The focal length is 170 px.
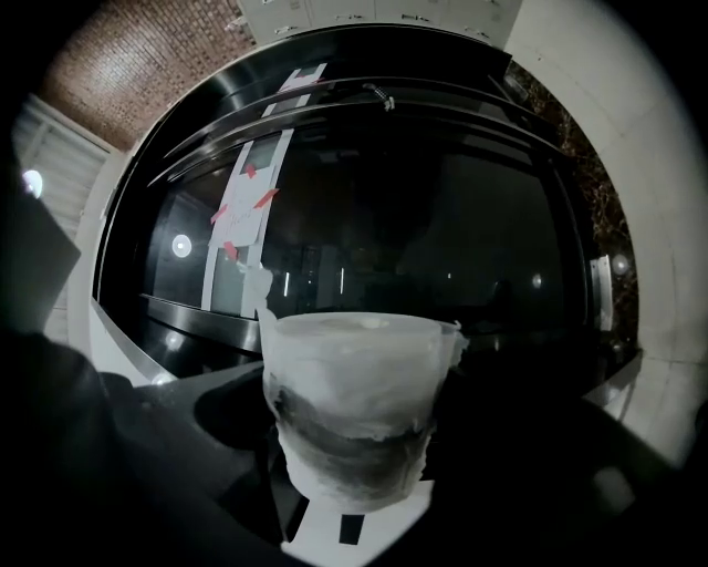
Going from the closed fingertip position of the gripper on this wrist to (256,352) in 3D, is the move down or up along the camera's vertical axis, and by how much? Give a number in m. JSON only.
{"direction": "down", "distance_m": 0.136}

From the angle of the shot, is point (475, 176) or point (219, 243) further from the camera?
point (219, 243)

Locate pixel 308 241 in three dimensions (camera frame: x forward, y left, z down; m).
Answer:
(0.432, 0.126, -0.111)

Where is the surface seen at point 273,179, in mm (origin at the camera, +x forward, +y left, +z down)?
(475, 272, -346)

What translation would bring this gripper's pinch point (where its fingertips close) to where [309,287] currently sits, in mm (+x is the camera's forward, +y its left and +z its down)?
(310, 110, -43)

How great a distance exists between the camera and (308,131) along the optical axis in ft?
1.610

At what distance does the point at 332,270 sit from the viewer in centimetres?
41.4

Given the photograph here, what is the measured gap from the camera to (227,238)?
47.2cm

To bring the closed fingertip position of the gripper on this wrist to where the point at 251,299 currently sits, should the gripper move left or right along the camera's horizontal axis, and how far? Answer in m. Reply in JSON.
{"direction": "left", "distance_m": 0.290}

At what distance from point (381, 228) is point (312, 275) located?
0.212 metres

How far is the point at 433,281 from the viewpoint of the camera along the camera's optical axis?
383mm

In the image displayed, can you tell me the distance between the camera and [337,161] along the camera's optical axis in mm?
452

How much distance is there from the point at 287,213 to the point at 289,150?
0.278 meters

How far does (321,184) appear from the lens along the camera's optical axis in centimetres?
44.9

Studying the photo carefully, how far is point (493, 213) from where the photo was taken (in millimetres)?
381

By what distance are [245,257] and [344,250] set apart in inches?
12.26

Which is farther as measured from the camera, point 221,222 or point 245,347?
point 221,222

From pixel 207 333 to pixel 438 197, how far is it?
2.671 feet

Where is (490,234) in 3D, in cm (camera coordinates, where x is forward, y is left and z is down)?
(37.7, -37.3, -13.5)

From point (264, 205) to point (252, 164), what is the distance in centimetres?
23.5

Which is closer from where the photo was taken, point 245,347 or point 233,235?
point 245,347

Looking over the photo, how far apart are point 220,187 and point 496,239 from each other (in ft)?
3.207

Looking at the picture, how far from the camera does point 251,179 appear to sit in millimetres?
490

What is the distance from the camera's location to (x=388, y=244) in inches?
15.95

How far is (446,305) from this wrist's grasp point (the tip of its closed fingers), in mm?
348
